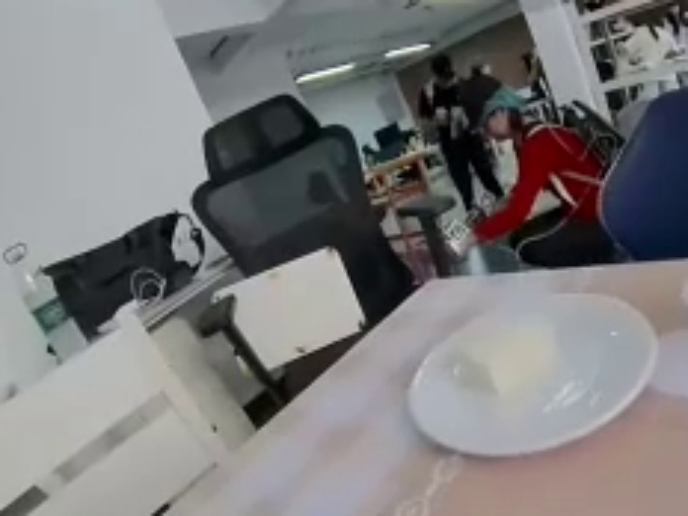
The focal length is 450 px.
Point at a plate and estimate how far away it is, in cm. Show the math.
Pixel: (609, 342)
Edge pixels: (415, 423), (649, 329)
Size in pixels = √((649 - 415)² + (423 - 329)²) = 252 px
True size ≈ 15.0 cm
Depth = focal length · true size / size in pixels = 450 · 15.0 / 252 = 26.8 cm
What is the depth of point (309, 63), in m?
4.510
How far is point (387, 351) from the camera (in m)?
0.371
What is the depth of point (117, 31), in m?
1.518
